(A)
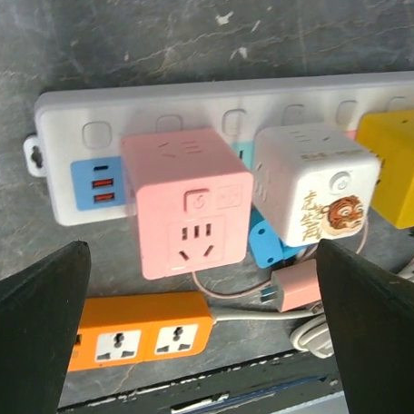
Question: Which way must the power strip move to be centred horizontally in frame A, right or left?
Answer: Right

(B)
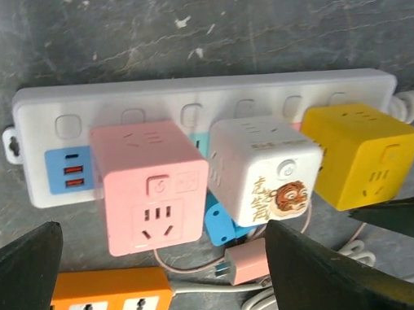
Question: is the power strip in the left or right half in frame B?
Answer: Left

